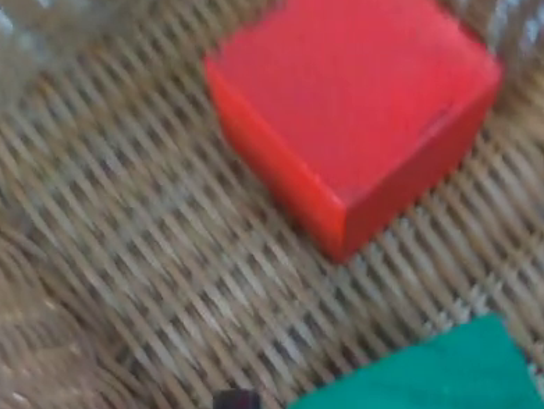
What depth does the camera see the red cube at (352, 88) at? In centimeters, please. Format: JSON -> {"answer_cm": 19.5}
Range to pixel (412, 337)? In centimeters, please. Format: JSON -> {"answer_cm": 23.2}
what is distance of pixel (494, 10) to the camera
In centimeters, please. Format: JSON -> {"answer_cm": 23.3}
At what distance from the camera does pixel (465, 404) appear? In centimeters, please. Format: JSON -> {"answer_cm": 17.6}
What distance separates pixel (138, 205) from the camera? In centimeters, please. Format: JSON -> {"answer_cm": 24.4}
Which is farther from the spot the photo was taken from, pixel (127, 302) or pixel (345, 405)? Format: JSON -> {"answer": "pixel (127, 302)"}
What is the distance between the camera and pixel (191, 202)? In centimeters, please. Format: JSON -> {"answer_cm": 24.7}
